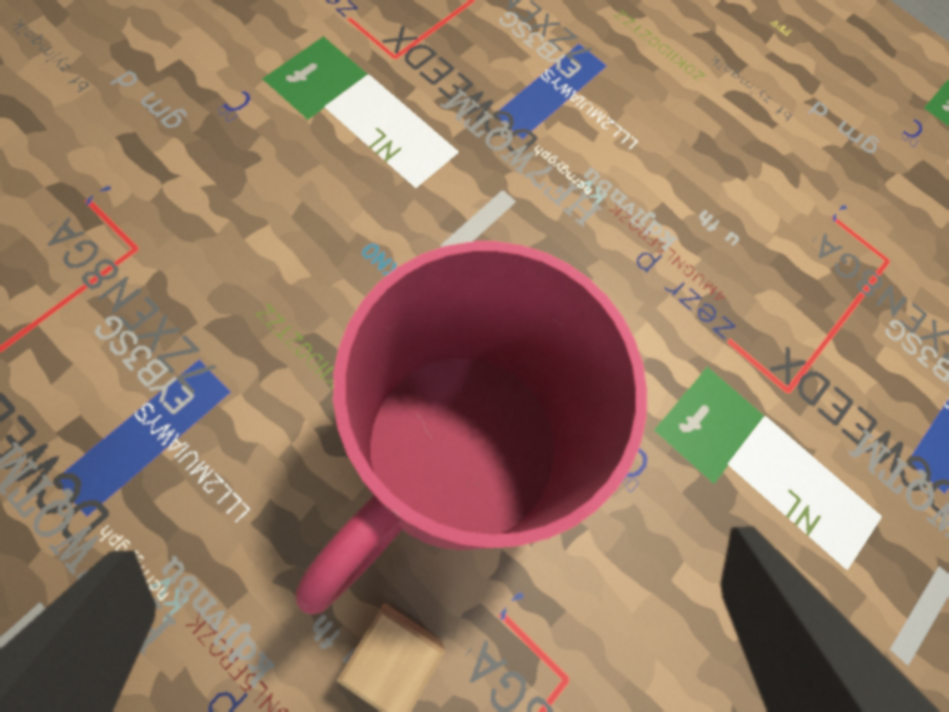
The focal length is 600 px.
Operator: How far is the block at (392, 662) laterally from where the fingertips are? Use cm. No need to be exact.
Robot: 2 cm to the left.
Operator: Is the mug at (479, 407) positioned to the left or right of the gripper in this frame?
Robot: Right.
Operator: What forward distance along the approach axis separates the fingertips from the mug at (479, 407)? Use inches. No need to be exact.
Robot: 6 in.
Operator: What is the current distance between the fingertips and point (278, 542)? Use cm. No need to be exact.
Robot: 15 cm.
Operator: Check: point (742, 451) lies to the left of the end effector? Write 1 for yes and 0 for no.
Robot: 0
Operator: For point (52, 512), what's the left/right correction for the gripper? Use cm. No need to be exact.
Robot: 16 cm to the left.
